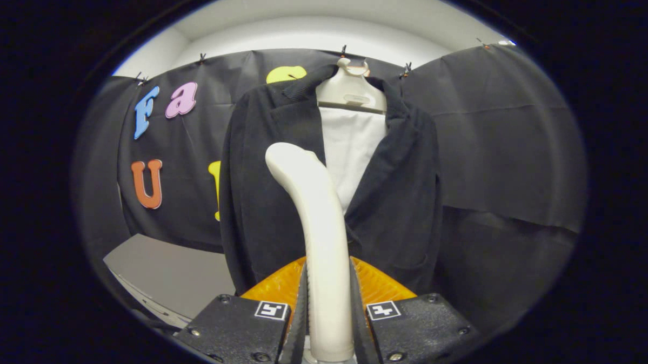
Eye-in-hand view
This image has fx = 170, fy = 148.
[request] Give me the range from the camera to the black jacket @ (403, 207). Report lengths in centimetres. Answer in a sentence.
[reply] The black jacket @ (403, 207) is at a depth of 26.6 centimetres.
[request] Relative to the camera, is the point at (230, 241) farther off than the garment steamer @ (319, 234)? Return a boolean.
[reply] True
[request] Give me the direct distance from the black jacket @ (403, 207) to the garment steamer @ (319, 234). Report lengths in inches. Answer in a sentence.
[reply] Measured point to point, the black jacket @ (403, 207) and the garment steamer @ (319, 234) are 8.1 inches apart.
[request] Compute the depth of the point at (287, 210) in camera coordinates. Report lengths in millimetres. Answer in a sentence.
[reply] The estimated depth of the point at (287, 210) from the camera is 223 millimetres.
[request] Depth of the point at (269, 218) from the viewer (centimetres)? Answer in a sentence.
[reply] Along the camera's viewing axis, the point at (269, 218) is 22.3 centimetres out.
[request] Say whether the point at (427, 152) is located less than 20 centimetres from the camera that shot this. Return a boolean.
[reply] False
